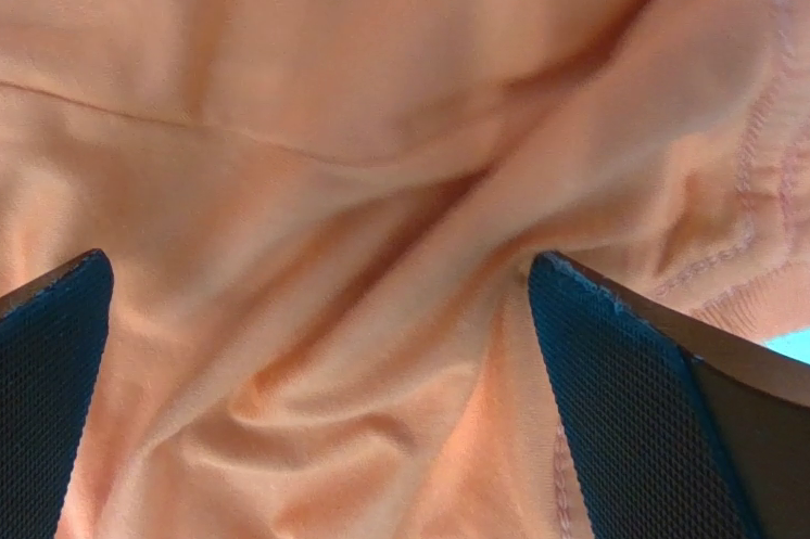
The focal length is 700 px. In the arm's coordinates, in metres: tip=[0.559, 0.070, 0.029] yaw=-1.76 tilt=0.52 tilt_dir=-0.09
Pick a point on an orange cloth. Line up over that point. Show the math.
Orange cloth: pixel (328, 43)
Spot straight below the gripper: (324, 248)
Gap right in the image ≈ 0.001 m
Gap up in the image ≈ 0.043 m
Image right, in the arm's axes = (cos(yaw), sin(yaw)) = (cos(-1.76), sin(-1.76)) = (-0.188, -0.982)
Image up, in the arm's axes = (-sin(yaw), cos(yaw)) = (0.982, -0.188)
Move = gap right × image right + gap up × image up = 0.001 × (-0.188, -0.982) + 0.043 × (0.982, -0.188) = (0.042, -0.009) m
Target = tip + move = (0.559, 0.070) + (0.042, -0.009) = (0.601, 0.061) m
Distance to move = √(0.042² + (-0.009)²) = 0.043 m
Lined up before the move (within 0.02 m)? 0.043 ≥ 0.02, so no
